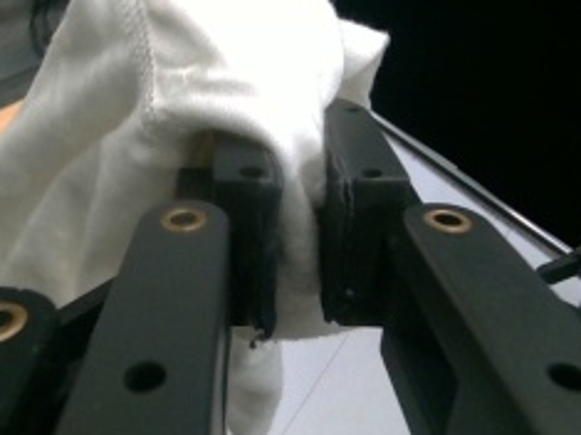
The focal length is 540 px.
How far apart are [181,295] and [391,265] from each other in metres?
0.04

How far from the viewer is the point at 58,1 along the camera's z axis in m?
1.62

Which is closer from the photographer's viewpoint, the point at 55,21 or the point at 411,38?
the point at 411,38

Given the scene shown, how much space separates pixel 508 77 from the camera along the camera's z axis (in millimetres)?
1365

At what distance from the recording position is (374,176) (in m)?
0.09

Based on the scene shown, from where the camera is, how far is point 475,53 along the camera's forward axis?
4.486 feet

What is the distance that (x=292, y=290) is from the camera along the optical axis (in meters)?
0.10

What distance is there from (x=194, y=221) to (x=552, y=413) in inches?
1.95

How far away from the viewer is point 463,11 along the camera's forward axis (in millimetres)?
1326

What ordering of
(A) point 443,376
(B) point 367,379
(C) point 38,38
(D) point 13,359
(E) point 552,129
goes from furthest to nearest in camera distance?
(C) point 38,38, (E) point 552,129, (B) point 367,379, (A) point 443,376, (D) point 13,359

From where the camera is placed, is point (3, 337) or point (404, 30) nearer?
point (3, 337)

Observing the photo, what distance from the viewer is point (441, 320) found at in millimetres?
68

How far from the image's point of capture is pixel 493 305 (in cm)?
6.4

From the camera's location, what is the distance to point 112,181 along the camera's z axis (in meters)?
0.10

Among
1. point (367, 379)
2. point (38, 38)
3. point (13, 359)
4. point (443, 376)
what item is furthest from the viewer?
point (38, 38)

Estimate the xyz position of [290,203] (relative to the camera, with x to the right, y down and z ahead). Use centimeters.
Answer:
(0.0, -0.3, 9.9)

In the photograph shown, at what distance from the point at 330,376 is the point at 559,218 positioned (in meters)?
1.26

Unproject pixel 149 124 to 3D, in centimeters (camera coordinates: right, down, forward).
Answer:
(-2.5, -1.6, 9.2)

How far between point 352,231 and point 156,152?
0.04 metres

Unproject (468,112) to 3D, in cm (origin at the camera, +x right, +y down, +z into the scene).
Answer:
(47.2, -28.1, 145.6)

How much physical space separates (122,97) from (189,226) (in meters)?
0.04
